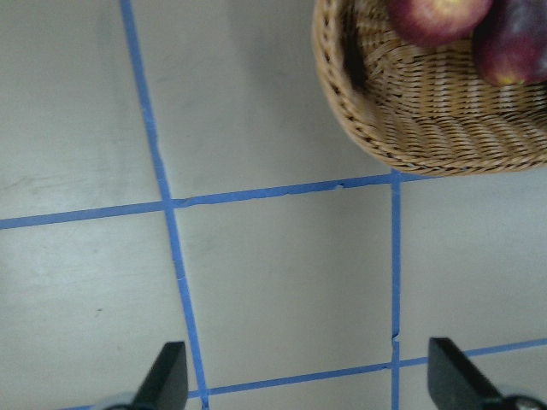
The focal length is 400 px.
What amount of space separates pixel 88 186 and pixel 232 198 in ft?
0.46

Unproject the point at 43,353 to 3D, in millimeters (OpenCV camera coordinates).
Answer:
(-256, 164, 437)

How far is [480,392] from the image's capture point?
110mm

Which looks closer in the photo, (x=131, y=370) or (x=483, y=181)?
(x=483, y=181)

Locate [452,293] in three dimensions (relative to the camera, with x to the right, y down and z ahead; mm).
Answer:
(207, 104, 465)

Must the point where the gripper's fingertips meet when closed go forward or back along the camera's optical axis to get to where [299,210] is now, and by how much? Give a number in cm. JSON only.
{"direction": "forward", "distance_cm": 25.3}

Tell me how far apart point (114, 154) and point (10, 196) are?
0.359 feet

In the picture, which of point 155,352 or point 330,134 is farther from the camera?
point 155,352

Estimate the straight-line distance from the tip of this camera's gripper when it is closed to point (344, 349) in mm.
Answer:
342

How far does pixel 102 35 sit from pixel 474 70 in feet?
1.11

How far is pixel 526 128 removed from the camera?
376mm

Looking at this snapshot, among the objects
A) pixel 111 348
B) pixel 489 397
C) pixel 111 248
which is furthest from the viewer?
pixel 111 348

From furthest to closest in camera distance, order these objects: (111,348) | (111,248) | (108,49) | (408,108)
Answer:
(111,348), (111,248), (408,108), (108,49)

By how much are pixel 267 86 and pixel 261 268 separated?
0.620ft

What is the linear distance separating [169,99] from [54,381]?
0.35m

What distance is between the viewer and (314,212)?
41.6cm

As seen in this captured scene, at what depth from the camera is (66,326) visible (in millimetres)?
429

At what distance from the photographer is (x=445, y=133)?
37.1 centimetres

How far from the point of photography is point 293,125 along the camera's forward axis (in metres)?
0.39

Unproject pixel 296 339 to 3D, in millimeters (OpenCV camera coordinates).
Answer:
(24, 157, 463)

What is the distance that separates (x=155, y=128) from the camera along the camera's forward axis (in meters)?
0.37

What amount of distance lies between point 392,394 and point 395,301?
0.14m

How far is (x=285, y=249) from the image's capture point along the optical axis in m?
0.43

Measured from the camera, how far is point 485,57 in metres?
0.33

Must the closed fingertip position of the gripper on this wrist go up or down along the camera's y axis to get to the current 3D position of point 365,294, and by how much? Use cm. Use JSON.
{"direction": "down", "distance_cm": 4.4}

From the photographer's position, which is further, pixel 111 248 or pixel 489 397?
pixel 111 248

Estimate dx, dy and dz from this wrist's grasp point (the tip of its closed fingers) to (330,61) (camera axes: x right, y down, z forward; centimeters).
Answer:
(3.0, -16.7, 14.5)
